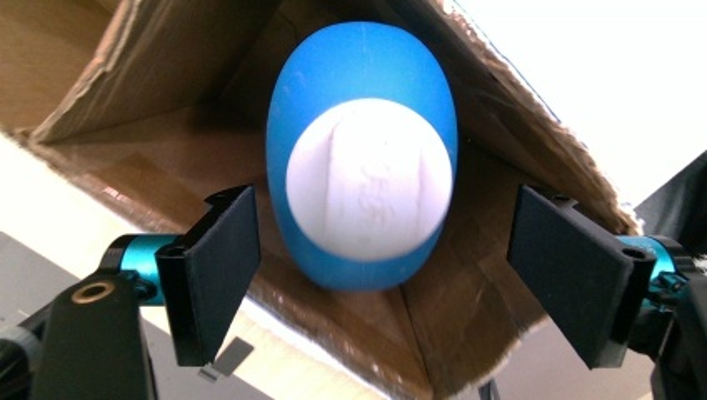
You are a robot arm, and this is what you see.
In the depth comparison of the spot at pixel (x=652, y=129) and the spot at pixel (x=165, y=180), the closer one is the spot at pixel (x=165, y=180).
Between the spot at pixel (x=84, y=65) and the spot at pixel (x=519, y=284), the one that comes first in depth is the spot at pixel (x=519, y=284).
In this image, the depth of the spot at pixel (x=454, y=40) is roughly 3.2 in.
